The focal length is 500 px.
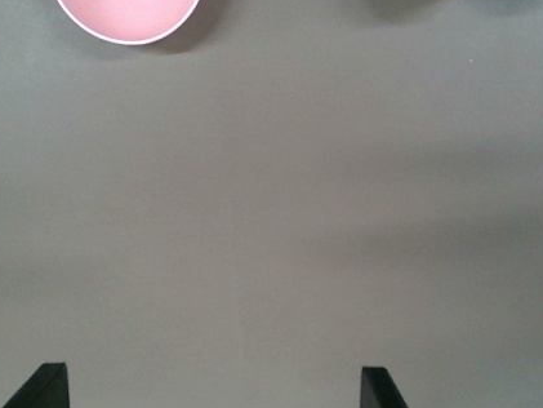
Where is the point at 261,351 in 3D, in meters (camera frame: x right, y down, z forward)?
(-0.012, 0.164, 0.558)

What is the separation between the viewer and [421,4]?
461mm

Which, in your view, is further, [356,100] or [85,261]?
[85,261]

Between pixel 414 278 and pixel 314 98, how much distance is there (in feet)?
0.71

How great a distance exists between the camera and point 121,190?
50.5 centimetres

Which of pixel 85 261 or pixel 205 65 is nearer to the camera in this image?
pixel 205 65

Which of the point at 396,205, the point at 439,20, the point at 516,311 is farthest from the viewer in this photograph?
the point at 516,311

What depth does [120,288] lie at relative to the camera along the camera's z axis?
0.54 meters

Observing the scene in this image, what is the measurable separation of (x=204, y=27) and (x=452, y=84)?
242 mm

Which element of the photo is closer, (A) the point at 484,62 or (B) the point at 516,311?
(A) the point at 484,62

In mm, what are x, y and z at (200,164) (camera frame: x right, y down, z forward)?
(-71, -40, 499)

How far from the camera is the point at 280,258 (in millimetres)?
527

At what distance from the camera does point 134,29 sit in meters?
0.44

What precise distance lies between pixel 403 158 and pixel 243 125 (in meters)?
0.16

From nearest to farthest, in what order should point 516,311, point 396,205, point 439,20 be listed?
point 439,20 < point 396,205 < point 516,311

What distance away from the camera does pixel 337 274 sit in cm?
53.3

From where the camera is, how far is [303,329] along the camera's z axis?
0.55m

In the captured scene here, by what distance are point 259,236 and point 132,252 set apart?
0.14 metres

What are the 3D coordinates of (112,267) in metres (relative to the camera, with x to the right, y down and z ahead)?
(-0.170, 0.068, 0.529)

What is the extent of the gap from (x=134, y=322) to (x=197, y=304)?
7.4cm

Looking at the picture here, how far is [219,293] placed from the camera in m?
0.54

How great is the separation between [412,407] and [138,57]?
48.5cm

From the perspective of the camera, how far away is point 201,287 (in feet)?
1.75
